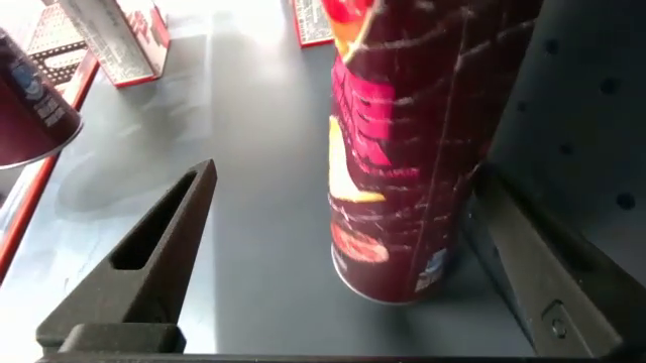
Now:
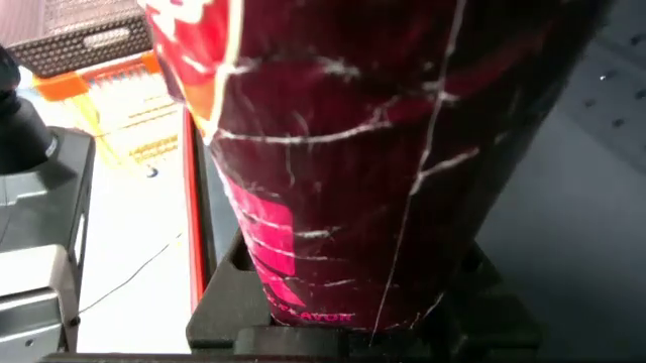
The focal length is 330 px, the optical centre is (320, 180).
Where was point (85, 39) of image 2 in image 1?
[46, 60]
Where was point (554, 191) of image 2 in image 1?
hidden
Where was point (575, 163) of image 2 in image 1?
hidden
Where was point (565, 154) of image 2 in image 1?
hidden
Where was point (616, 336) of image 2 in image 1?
out of view
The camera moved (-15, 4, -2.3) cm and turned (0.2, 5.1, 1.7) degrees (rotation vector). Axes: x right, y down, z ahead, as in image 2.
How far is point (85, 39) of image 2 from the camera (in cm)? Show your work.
In image 1: (46, 60)
Lens distortion: small
Without the rotation = (46, 60) rotated by (-0.2, -5.1, -1.7) degrees = (-11, 61)
Parallax in x = -11 - 85 = -96 px
Pixels from centre = -11 - 320 = -331 px
Depth = (focal length × move right - pixels from centre × move ahead) / parallax = (330 × (-15) - (-331) × (-2.3)) / (-96) = (-4950 - 761.3) / (-96) = -5711.3 / (-96) = 59.5 cm
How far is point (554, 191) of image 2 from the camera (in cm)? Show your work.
In image 1: hidden, so can't triangulate
Depth ≈ 24.1 cm
